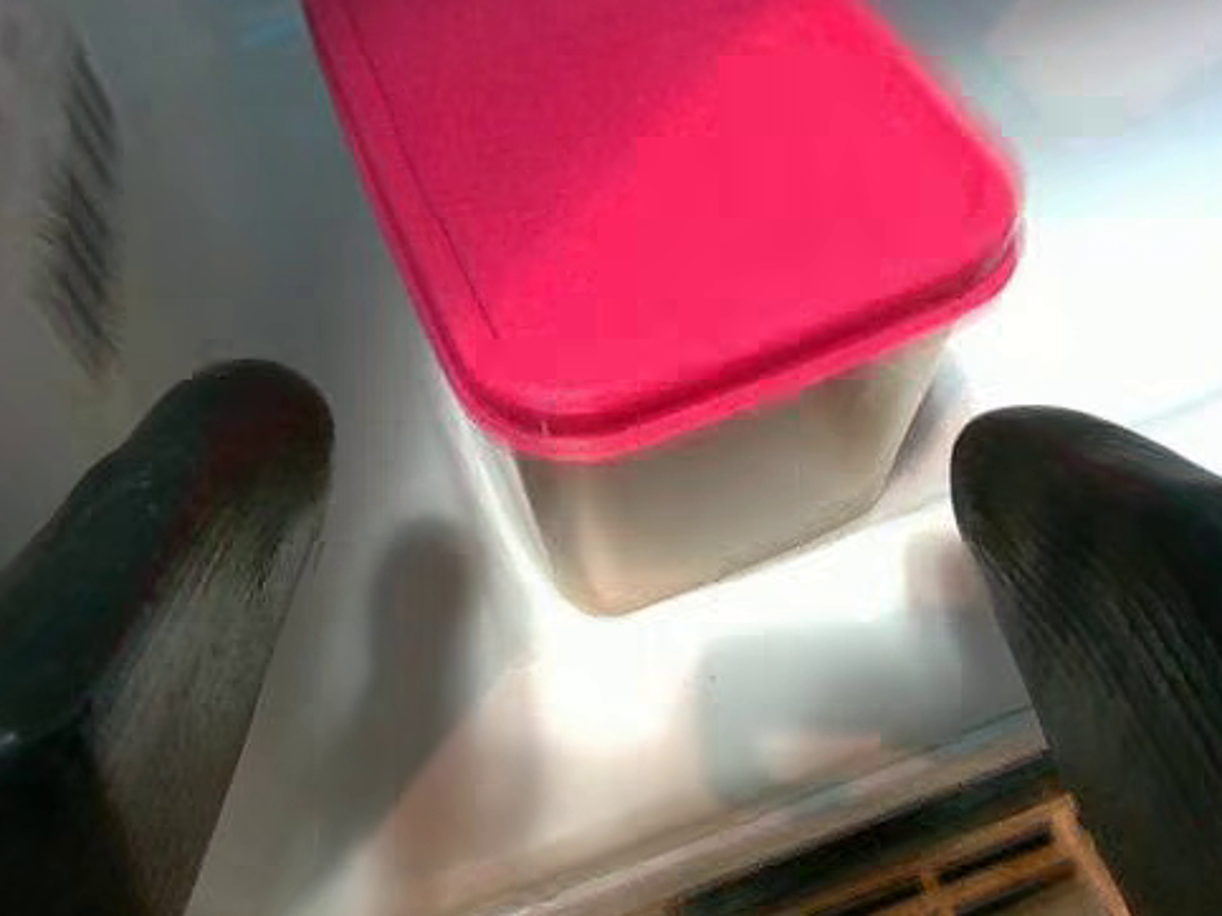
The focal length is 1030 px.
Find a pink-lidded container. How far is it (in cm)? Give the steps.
Position in the image: (669, 188)
Endpoints: (417, 298), (929, 81)
Size in the image = sqrt((929 - 417)^2 + (298 - 81)^2) = 556 px
Physical size: about 5.5 cm
Depth = focal length * physical size / size in the image = 1030 * 5.5 / 556 = 10.2 cm
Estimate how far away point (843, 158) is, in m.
0.098
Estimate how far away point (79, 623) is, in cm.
6.1
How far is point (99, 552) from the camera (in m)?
0.066
